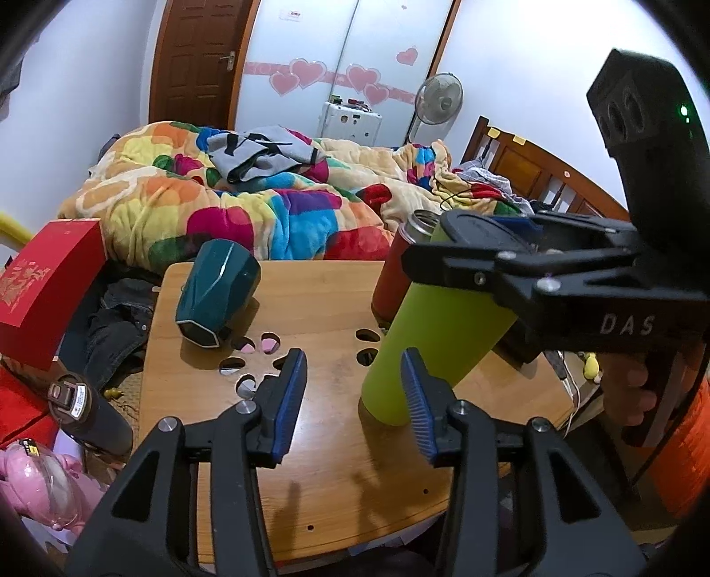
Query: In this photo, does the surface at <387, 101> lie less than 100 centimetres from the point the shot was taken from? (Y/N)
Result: N
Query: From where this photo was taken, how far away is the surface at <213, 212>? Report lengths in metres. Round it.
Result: 0.45 metres from the camera.
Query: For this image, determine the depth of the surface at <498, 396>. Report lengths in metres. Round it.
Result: Its depth is about 0.27 metres.
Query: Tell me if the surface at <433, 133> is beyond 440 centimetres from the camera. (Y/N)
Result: N
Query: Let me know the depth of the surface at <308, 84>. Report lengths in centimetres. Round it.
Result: Maybe 163 centimetres.
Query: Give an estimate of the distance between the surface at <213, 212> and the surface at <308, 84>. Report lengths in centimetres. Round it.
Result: Estimated: 183 centimetres.
